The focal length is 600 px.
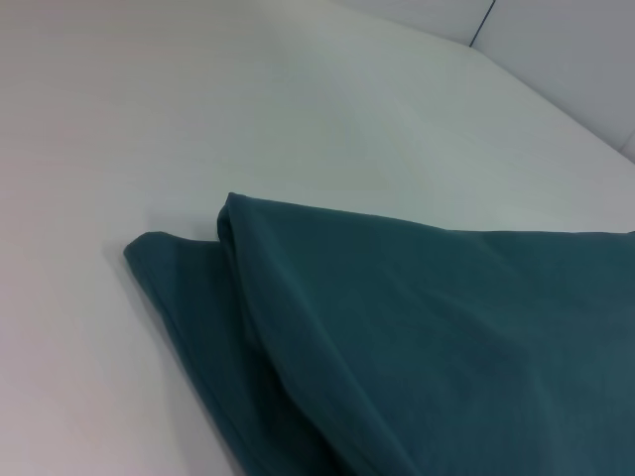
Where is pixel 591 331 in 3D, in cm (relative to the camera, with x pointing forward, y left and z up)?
(41.8, -19.3, -6.1)

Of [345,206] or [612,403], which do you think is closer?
[612,403]

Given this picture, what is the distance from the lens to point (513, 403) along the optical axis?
0.315m

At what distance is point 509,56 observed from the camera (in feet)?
3.750

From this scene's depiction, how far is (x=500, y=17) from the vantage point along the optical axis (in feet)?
3.804

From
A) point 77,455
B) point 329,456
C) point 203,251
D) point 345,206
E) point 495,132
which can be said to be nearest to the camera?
point 77,455

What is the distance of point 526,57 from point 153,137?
35.75 inches

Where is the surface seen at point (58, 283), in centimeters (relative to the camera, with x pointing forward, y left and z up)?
(26.7, 11.1, -1.8)

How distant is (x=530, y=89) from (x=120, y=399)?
1.028 metres

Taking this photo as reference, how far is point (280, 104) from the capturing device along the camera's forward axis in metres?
0.548

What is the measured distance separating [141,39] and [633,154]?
0.769m

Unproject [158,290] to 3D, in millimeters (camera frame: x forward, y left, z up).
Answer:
(283, 71, -22)

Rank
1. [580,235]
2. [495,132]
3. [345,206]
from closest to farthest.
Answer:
[345,206]
[580,235]
[495,132]

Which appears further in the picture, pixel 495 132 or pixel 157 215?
pixel 495 132

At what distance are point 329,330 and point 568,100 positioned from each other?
91.5 cm

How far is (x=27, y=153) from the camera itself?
13.21 inches

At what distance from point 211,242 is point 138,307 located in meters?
0.067

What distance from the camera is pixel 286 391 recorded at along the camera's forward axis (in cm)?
26.1

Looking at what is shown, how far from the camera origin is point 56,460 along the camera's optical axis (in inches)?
7.98

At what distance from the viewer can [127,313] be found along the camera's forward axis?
26.8cm

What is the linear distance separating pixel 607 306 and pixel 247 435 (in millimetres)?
333

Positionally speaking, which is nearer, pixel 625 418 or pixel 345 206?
pixel 625 418

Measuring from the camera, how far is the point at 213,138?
441 mm
